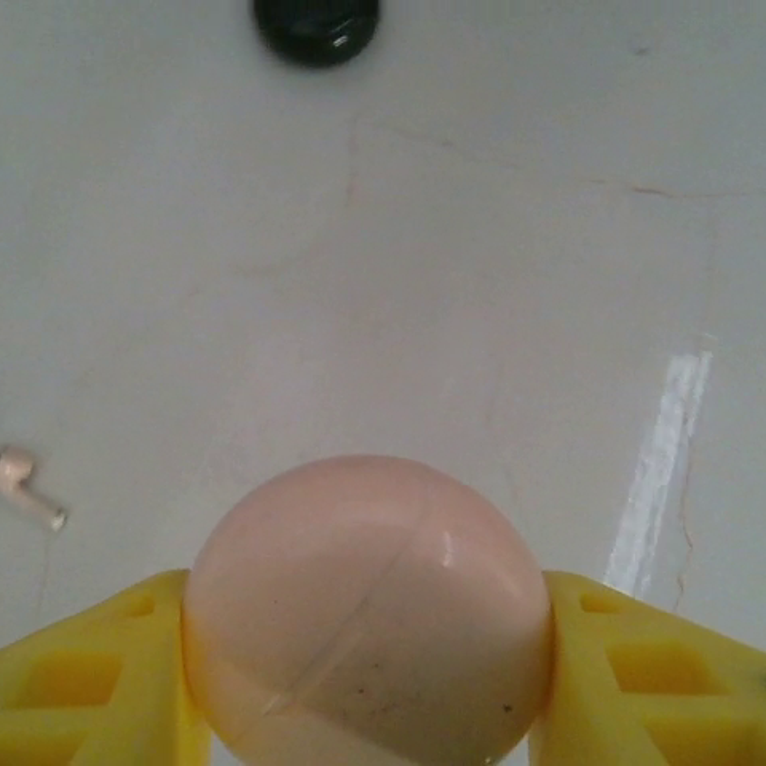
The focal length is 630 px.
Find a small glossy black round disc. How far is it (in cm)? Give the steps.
Position in the image: (316, 32)
Endpoints: (260, 33), (374, 33)
Span in pixels = 374 - 260 = 114 px
Physical span ≈ 4.2 cm
Distance from the camera = focal length * physical span / span in pixels = 630 * 4.2 / 114 = 23.2 cm
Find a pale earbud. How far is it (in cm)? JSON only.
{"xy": [7, 463], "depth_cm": 18.7}
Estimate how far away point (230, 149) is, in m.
0.229
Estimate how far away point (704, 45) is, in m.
0.245
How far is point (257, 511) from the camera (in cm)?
7.8
